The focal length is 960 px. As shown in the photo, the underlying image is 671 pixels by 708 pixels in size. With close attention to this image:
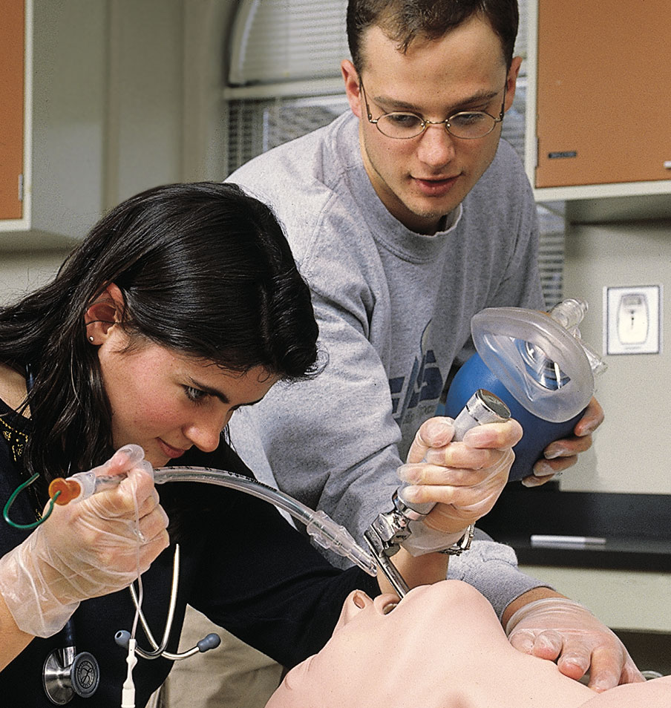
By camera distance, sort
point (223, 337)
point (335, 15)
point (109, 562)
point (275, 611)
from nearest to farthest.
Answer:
1. point (109, 562)
2. point (223, 337)
3. point (275, 611)
4. point (335, 15)

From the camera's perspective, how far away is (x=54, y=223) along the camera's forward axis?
280cm

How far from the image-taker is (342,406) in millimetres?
1359

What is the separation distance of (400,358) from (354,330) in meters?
0.19

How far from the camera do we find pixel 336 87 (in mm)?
3273

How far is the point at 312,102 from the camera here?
3344mm

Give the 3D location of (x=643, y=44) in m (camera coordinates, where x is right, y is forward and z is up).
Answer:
(0.76, 2.38, 0.77)

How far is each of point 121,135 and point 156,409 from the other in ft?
7.13

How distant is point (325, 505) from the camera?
137cm

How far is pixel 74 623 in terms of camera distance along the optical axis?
3.90ft

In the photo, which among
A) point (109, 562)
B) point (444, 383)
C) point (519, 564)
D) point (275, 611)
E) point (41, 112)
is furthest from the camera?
point (41, 112)

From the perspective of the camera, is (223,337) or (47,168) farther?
(47,168)

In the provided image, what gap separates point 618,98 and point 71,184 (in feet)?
5.16

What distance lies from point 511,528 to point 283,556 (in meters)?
1.38

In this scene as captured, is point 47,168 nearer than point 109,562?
No

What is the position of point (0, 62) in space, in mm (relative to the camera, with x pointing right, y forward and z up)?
(-941, 2697, 818)

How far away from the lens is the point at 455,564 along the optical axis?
1230 mm

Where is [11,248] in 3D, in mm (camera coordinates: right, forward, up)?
(-1039, 3082, 337)

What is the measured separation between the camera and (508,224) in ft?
5.97

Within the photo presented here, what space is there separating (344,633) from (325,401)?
0.47m

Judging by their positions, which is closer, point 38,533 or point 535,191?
point 38,533

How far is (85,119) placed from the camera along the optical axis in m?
2.92

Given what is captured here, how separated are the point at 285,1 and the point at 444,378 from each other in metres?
2.11
